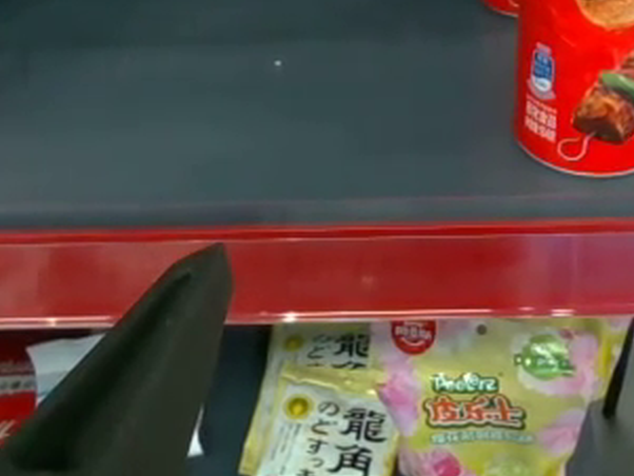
(1) How far away does the point at pixel (493, 420) sit from the point where this was shot (centimetres)?
Solution: The camera is 51.3 centimetres from the point at pixel (493, 420).
(2) Let me know the depth of the yellow packet at pixel (329, 464). Use centimetres.
Solution: Somewhere near 61.8 centimetres.
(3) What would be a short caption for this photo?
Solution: Gripper near shelves of packaged food
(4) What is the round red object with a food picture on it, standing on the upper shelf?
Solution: A food can
(5) What's the distance to pixel (464, 399) from the camera position (centimetres)?
Solution: Its depth is about 51.2 centimetres.
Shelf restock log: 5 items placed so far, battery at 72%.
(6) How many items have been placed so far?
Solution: So far, 5 items have been placed.
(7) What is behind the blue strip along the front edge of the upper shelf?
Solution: The strip is red, with a dark shelf behind it
